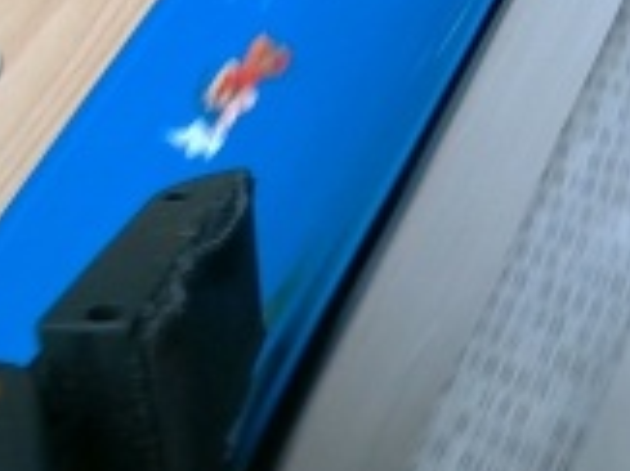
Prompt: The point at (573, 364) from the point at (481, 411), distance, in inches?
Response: Around 0.9 inches.

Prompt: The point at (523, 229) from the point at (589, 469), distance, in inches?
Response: Around 2.3 inches.

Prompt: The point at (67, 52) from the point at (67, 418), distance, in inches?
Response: Around 8.9 inches.

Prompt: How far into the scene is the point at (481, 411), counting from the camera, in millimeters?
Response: Close to 183 millimeters.

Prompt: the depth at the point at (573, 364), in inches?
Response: 7.1 inches from the camera.

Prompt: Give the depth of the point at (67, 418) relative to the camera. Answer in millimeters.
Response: It's about 78 millimeters away.

